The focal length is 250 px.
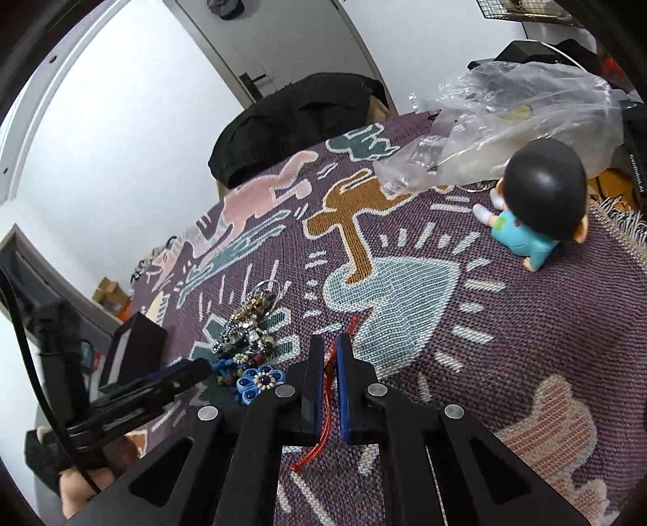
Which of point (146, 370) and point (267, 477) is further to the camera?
point (146, 370)

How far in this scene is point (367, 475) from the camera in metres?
0.109

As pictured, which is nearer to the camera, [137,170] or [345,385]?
[345,385]

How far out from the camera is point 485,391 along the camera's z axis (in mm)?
109

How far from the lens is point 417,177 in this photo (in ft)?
0.658

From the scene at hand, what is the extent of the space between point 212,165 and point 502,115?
2.215 feet

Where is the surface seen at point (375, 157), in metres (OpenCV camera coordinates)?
(0.072, -0.184, 0.342)

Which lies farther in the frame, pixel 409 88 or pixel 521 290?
pixel 409 88

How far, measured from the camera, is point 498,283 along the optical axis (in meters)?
0.145

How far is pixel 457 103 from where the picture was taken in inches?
8.18

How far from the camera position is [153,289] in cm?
47.7

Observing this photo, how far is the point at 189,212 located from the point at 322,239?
1796 mm

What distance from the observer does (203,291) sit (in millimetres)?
335

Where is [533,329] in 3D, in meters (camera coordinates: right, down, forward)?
(0.127, 0.031, 0.113)

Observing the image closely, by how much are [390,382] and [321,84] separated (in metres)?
0.652

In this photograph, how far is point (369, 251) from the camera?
22.6 cm

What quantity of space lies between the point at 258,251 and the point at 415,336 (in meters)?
0.235
